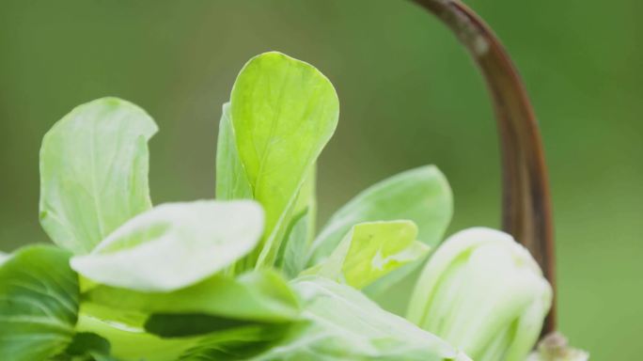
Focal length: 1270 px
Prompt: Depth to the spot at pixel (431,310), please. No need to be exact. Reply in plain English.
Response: The depth is 75 centimeters.

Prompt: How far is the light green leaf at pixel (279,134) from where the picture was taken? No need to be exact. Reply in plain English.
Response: 64 centimeters or so.

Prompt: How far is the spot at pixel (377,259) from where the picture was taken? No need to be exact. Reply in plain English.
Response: It's about 66 centimeters away.

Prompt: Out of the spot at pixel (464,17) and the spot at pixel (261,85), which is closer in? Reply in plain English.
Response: Closer: the spot at pixel (261,85)

